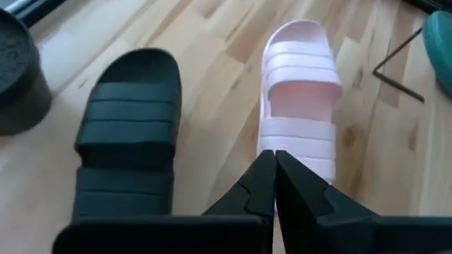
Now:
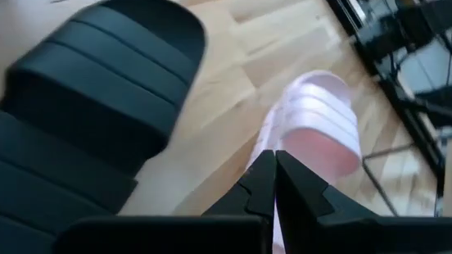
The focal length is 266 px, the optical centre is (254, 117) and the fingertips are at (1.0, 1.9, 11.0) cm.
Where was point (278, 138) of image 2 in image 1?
[266, 99]
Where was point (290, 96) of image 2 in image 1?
[264, 60]
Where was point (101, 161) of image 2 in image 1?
[147, 171]
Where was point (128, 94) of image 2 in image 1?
[139, 130]
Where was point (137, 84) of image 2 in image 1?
[142, 121]
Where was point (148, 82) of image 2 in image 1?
[148, 116]
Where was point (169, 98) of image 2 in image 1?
[165, 119]
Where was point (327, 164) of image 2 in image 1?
[313, 100]
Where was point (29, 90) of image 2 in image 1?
[92, 152]
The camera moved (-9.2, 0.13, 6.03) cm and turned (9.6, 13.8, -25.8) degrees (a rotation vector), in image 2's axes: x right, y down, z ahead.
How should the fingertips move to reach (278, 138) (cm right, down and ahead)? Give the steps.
In image 1: (266, 99)
Lens distortion: small
Corrected for the turn = (266, 99) rotated by (-9.6, -13.8, 25.8) degrees = (200, 135)
Disparity in x = 200 - 278 = -78 px
Pixels from centre = 200 - 254 = -54 px
Depth = (focal length * move right - pixels from centre * move ahead) / disparity = (266 * (-9.2) - (-54) * 6.03) / (-78) = (-2447.2 - (-325.62)) / (-78) = -2121.58 / (-78) = 27.2 cm
Right of the camera = (x - centre x) * depth / focal length = (278 - 254) * 27.2 / 266 = 2.5 cm
Down from the camera = (y - centre y) * depth / focal length = (138 - 117) * 27.2 / 266 = 2.1 cm
From the fingertips = (right, down, depth) - fingertips = (2.5, 2.1, 27.2) - (1.0, 1.9, 11.0) = (1.5, 0.2, 16.2) cm
Between the fingers? no
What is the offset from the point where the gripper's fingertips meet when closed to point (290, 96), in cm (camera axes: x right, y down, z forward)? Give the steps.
In image 1: (264, 60)
Lens distortion: small
Corrected for the turn = (264, 60) rotated by (-9.6, -13.8, 25.8) degrees = (216, 99)
Disparity in x = 216 - 290 = -74 px
Pixels from centre = 216 - 254 = -38 px
Depth = (focal length * move right - pixels from centre * move ahead) / disparity = (266 * (-9.2) - (-38) * 6.03) / (-74) = (-2447.2 - (-229.14)) / (-74) = -2218.06 / (-74) = 30.0 cm
Right of the camera = (x - centre x) * depth / focal length = (290 - 254) * 30.0 / 266 = 4.1 cm
Down from the camera = (y - centre y) * depth / focal length = (96 - 117) * 30.0 / 266 = -2.4 cm
From the fingertips = (right, down, depth) - fingertips = (4.1, -2.4, 30.0) - (1.0, 1.9, 11.0) = (3.1, -4.3, 19.0) cm
Between the fingers? no
